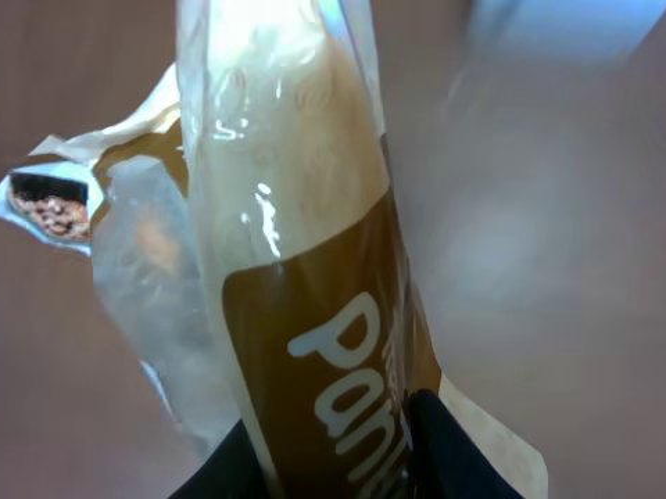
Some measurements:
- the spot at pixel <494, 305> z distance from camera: 247 mm
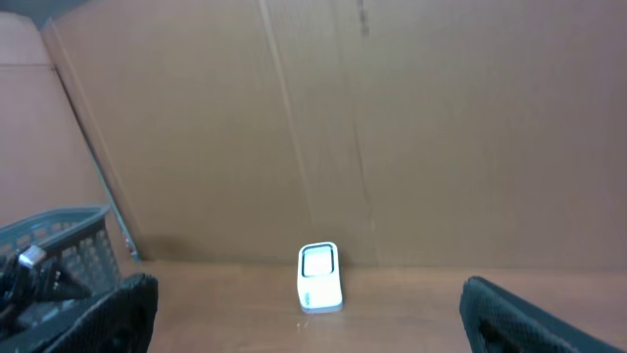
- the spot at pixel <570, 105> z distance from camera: 518 mm
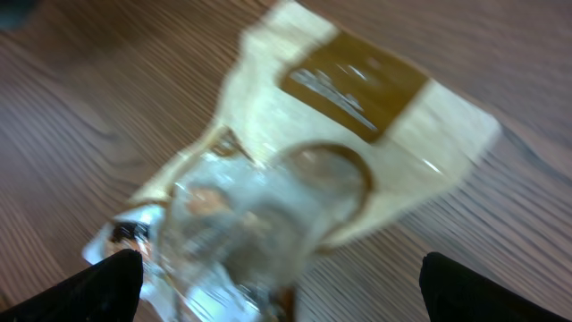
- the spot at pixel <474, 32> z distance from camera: 166 mm
